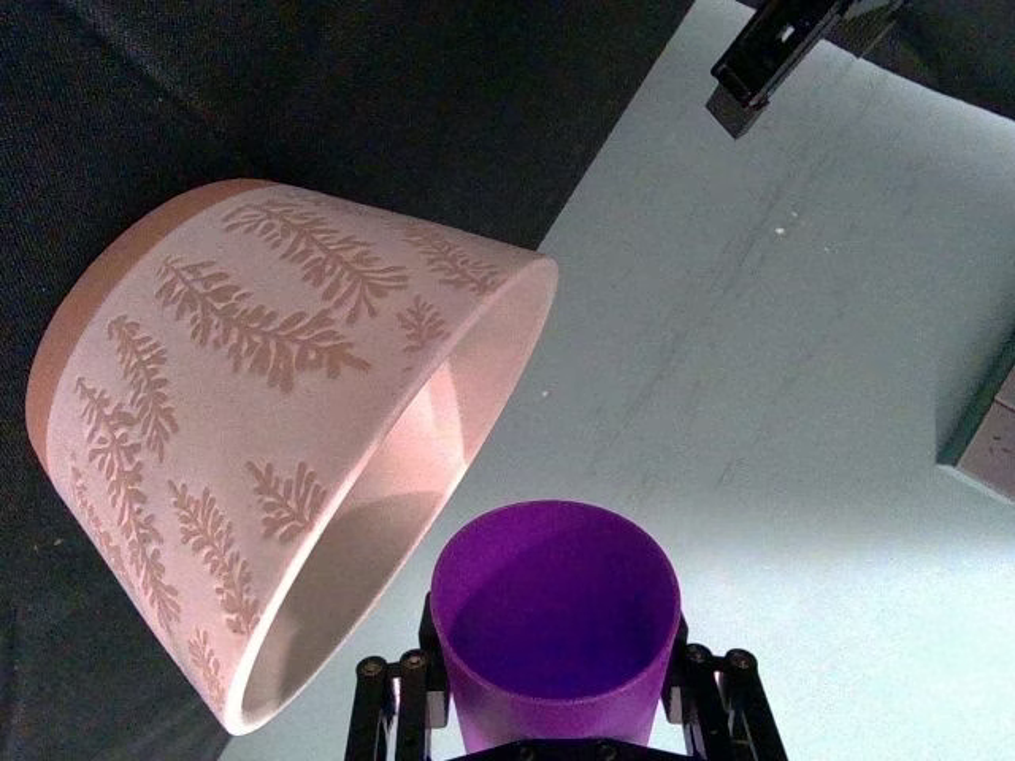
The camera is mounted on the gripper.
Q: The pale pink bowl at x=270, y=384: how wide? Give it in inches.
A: Approximately 3.8 in
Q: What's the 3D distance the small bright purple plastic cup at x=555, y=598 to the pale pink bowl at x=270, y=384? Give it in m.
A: Approximately 0.097 m
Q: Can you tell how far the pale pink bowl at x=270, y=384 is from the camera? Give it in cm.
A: Approximately 10.8 cm
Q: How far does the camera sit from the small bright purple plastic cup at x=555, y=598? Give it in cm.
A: Approximately 16.5 cm
